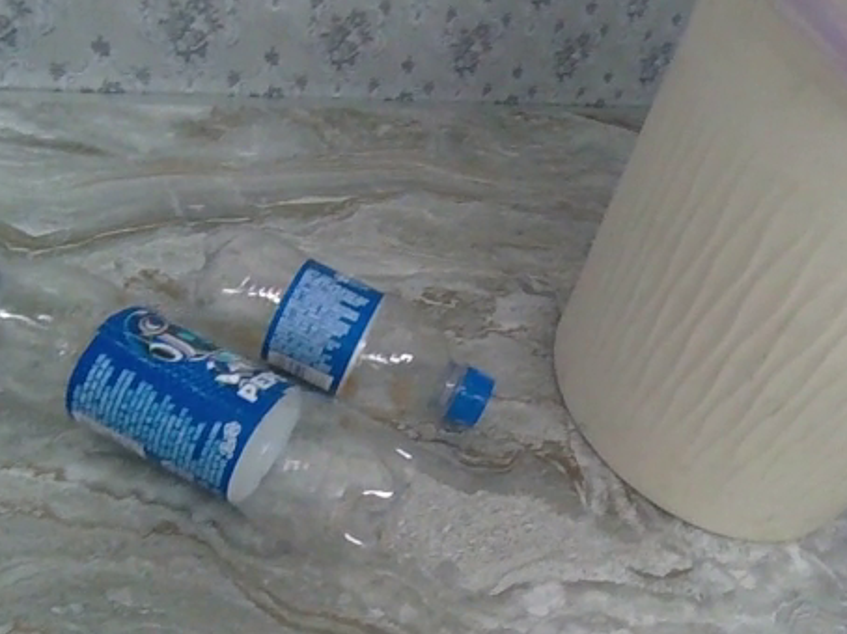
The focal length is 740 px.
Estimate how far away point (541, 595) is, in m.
0.358
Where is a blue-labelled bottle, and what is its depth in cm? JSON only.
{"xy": [53, 334], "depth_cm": 30.9}
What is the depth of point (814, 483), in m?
0.377
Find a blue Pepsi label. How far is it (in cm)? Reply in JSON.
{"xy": [327, 310], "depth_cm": 35.1}
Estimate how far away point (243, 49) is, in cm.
53.5
